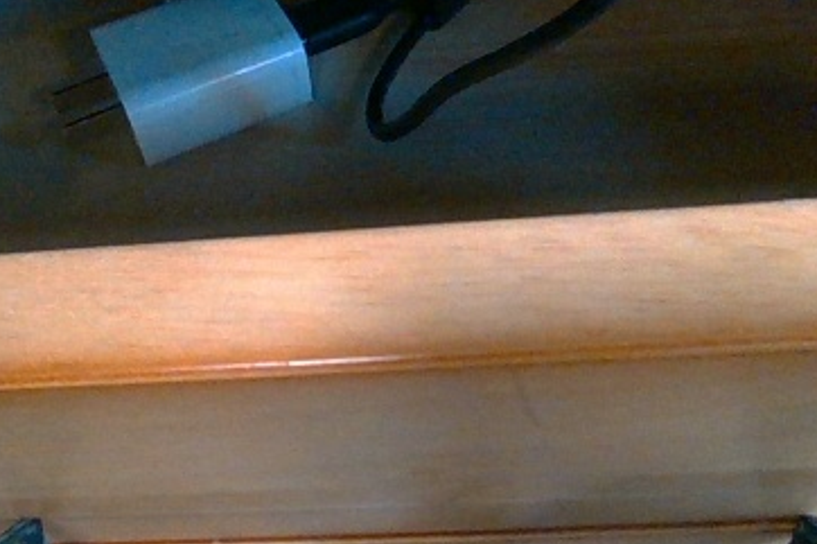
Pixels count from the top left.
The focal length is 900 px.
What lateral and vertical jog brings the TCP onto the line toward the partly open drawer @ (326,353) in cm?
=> left: 1 centimeter / up: 3 centimeters
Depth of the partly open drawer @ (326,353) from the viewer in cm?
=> 7 centimeters
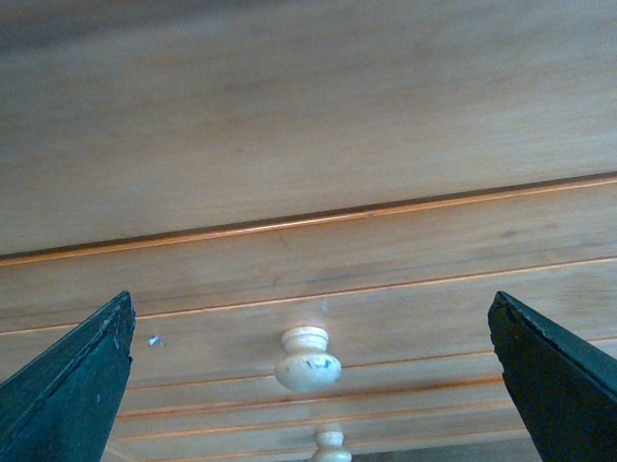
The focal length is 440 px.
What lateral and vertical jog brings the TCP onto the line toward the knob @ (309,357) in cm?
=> right: 1 centimeter / down: 6 centimeters
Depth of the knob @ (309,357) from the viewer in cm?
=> 16 centimeters
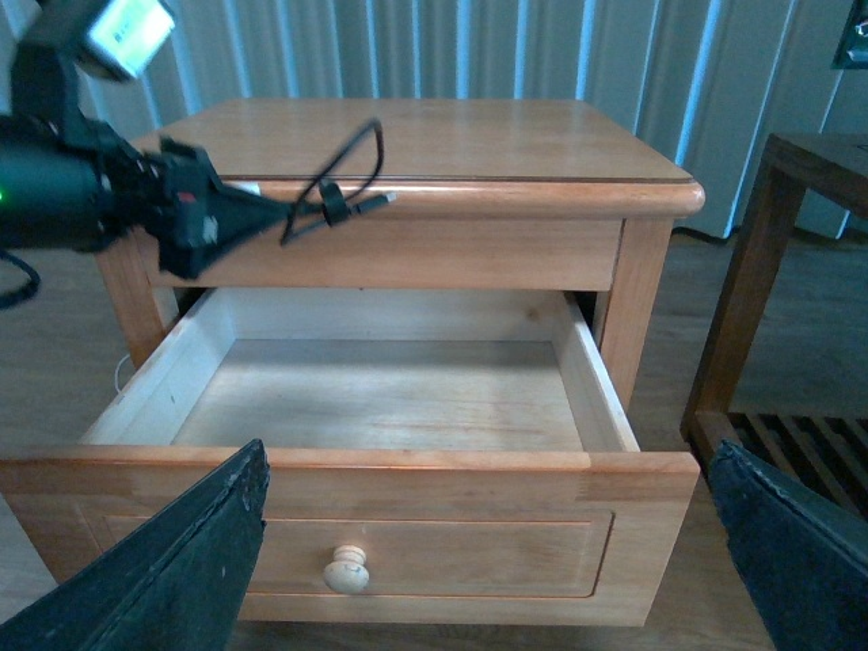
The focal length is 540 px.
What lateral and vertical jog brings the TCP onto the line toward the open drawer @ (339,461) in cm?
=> left: 6 centimeters / down: 12 centimeters
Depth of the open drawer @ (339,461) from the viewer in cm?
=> 27 centimeters
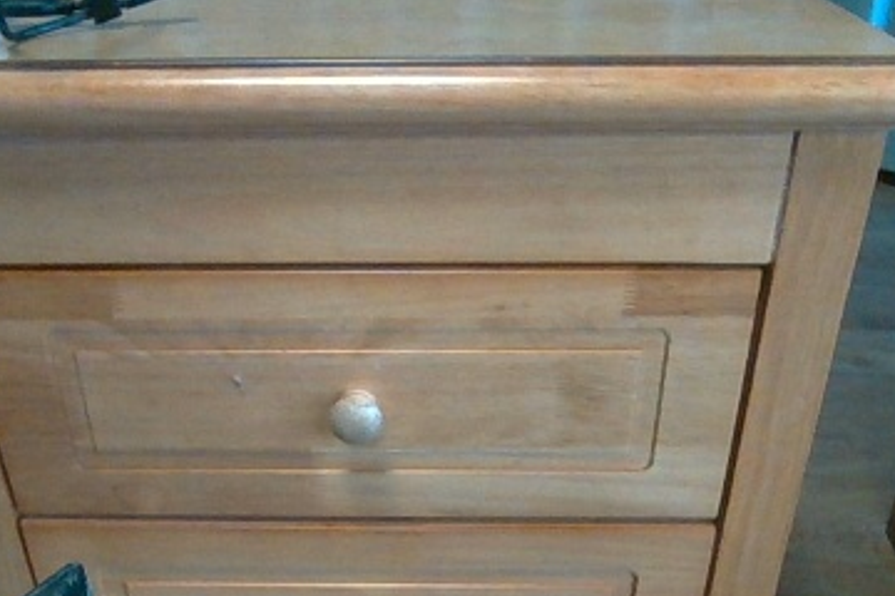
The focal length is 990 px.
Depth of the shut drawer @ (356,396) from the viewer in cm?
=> 47 centimeters
